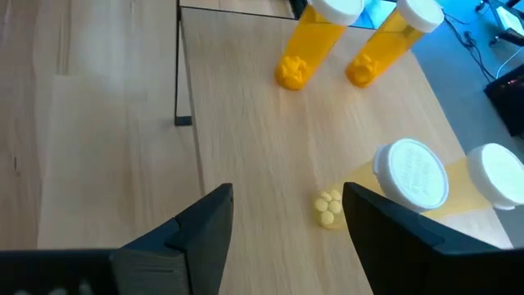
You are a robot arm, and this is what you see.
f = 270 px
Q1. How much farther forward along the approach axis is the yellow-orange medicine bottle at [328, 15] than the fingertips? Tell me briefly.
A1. Around 39 millimetres to go.

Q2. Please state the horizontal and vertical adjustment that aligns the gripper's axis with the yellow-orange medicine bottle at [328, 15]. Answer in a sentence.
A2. Shift 17 millimetres right and 70 millimetres up.

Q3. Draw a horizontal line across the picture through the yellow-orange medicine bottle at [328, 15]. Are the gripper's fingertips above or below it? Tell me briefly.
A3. The gripper's fingertips appear below the yellow-orange medicine bottle at [328, 15] in the picture.

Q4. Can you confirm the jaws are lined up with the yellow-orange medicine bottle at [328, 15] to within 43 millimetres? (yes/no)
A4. no

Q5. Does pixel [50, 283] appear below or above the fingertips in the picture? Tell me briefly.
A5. In the picture, pixel [50, 283] is below the fingertips.

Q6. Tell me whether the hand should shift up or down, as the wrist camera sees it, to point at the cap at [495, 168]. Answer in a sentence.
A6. Shift up.

